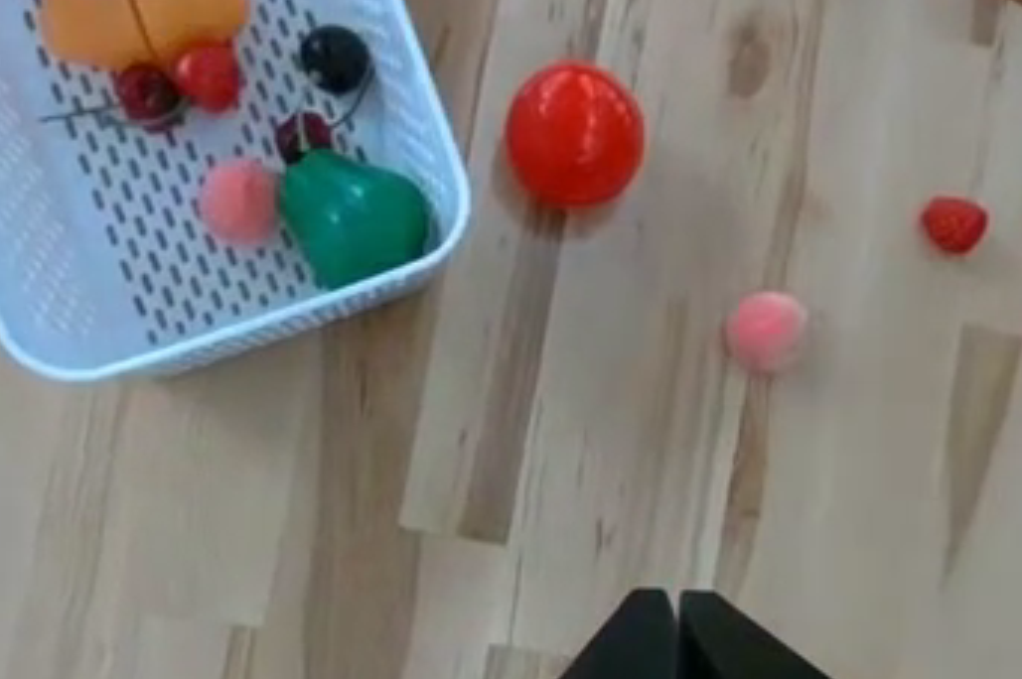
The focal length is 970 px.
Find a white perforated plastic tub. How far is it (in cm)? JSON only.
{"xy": [114, 290], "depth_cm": 36.4}
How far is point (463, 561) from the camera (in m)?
0.388
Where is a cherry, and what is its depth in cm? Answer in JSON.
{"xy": [210, 75], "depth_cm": 35.7}
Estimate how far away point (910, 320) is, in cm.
42.5
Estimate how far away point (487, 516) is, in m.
0.390
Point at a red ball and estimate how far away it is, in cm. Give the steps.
Position in the image: (573, 132)
Edges: (575, 64), (575, 206)
Apparent size = 206 - 64 = 142 px
True size ~ 5.3 cm
Distance from the camera = focal length * true size / apparent size = 970 * 5.3 / 142 = 36.2 cm
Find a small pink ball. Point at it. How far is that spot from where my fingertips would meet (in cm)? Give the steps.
Where the fingertips would meet: at (692, 642), depth ~ 11.0 cm
Small pink ball: at (770, 317), depth ~ 38.9 cm
Forward = object depth - fingertip depth = 38.9 - 11.0 = 27.9 cm
Right of the fingertips ~ 5.7 cm
Down from the fingertips ~ -8.2 cm
Total distance = sqrt(forward**2 + right**2 + down**2) = sqrt(27.9**2 + 5.7**2 + (-8.2)**2) = 29.6 cm
